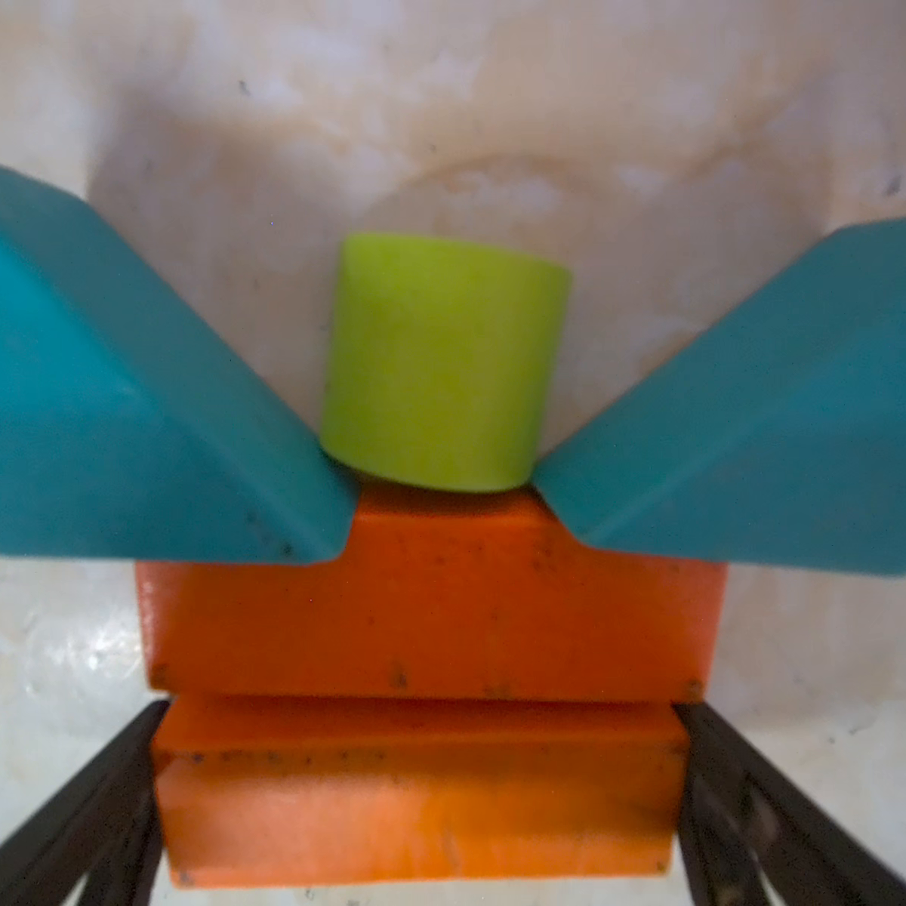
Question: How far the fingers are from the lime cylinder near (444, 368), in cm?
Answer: about 6.7 cm

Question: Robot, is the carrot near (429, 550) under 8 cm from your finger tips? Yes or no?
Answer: yes

